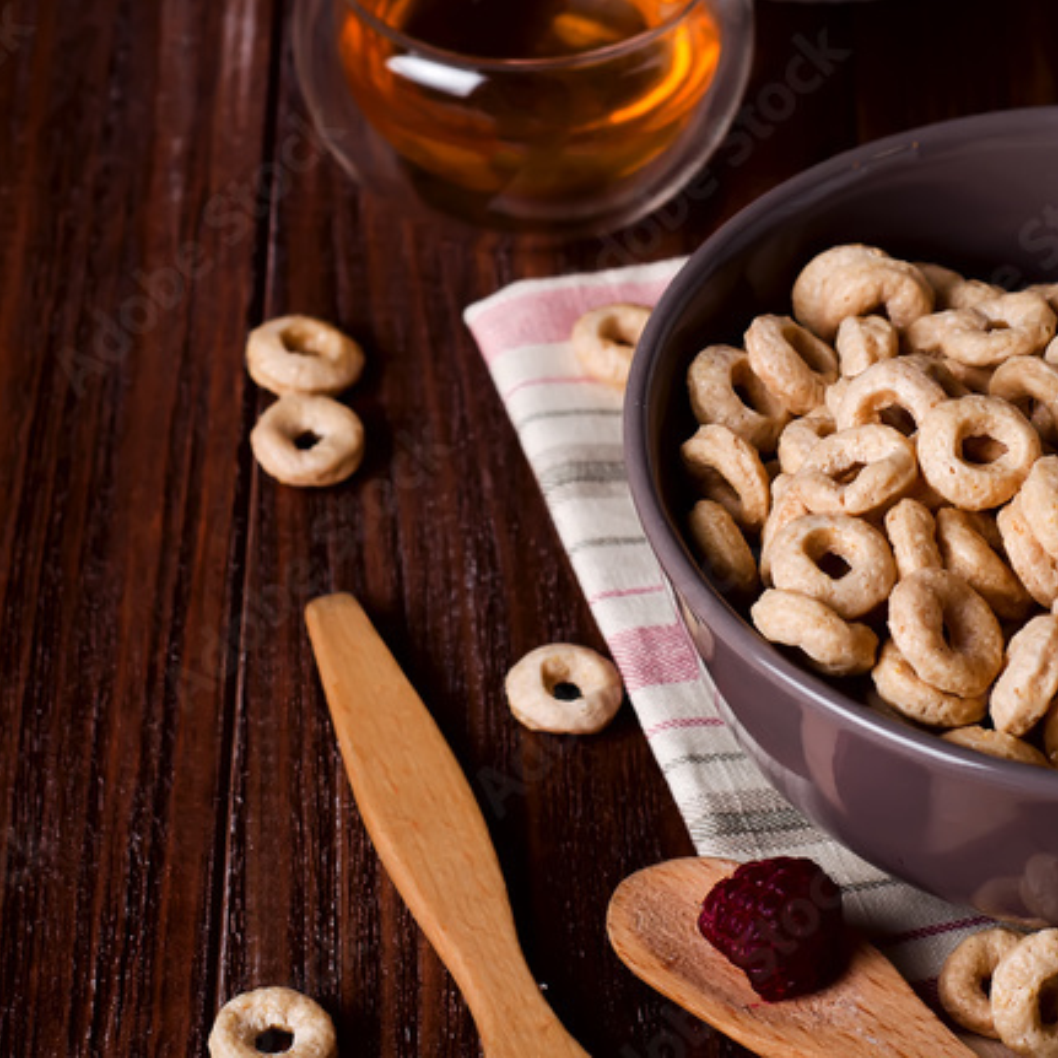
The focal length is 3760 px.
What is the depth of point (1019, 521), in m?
0.537
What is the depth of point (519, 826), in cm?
57.2
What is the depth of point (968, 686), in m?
0.524
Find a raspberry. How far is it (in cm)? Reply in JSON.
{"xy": [779, 926], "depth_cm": 53.7}
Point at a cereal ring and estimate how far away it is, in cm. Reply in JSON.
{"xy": [857, 290], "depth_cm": 57.6}
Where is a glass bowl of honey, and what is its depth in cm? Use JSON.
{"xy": [509, 50], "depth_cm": 65.8}
